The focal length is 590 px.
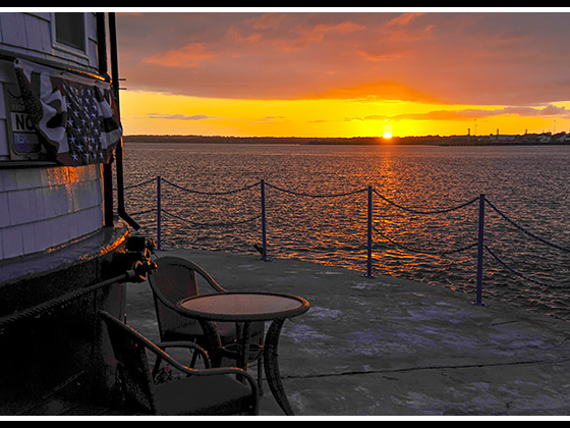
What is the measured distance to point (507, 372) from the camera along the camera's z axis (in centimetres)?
563

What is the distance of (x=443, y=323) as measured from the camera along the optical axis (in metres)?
7.20

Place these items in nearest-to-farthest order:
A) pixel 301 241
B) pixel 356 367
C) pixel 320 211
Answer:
pixel 356 367 < pixel 301 241 < pixel 320 211

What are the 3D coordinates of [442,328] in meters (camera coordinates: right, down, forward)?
(1.86, 1.36, 6.99)

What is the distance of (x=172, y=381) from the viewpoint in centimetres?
406

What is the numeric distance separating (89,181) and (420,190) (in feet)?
176

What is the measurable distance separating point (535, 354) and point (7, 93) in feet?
18.0

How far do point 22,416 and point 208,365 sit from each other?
132cm

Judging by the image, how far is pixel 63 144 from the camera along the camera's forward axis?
4.57 meters

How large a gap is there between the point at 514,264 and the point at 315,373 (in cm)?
1416

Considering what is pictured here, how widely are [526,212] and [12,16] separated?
35.7 metres

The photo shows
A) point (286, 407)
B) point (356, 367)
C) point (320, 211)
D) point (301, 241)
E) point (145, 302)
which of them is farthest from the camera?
point (320, 211)

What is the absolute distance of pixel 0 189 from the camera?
405cm

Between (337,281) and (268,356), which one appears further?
(337,281)

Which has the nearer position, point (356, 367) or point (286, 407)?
point (286, 407)

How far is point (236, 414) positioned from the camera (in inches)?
151

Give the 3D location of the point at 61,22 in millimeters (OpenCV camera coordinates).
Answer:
(-1823, -1557, 4820)

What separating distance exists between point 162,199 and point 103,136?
38383 mm

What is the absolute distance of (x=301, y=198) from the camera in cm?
4331

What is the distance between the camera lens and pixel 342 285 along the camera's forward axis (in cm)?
908

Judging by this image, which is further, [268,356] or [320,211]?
[320,211]

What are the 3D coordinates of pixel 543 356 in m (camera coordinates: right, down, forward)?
(2.67, 1.47, 6.10)

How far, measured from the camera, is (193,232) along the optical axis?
82.6 ft
